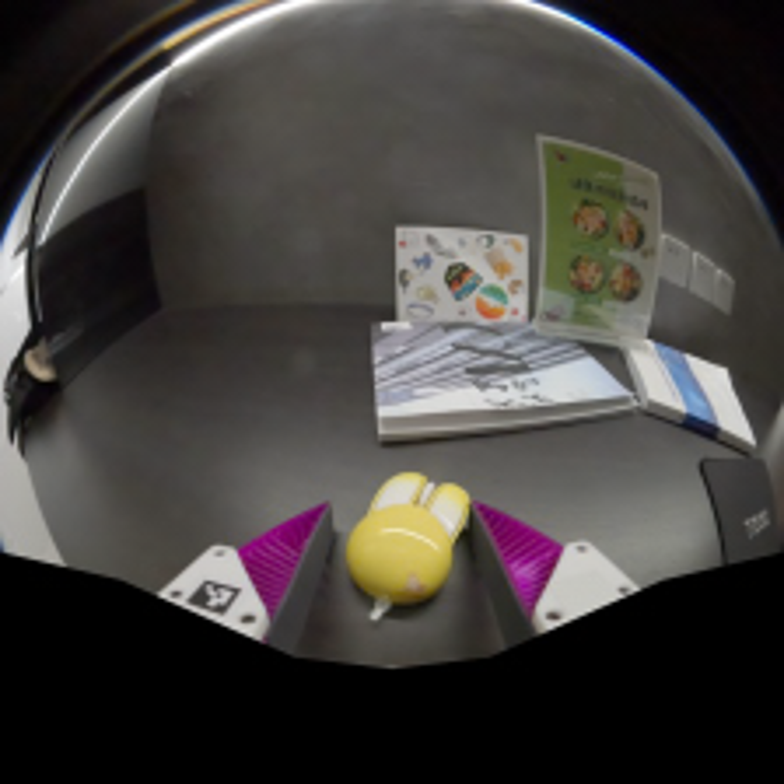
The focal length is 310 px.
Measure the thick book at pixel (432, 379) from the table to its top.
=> 0.9 inches
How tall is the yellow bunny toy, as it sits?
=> 2.0 inches
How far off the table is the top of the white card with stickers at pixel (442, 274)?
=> 5.5 inches
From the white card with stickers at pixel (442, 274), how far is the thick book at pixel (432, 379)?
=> 8.2 inches
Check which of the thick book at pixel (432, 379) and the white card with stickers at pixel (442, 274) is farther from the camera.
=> The white card with stickers
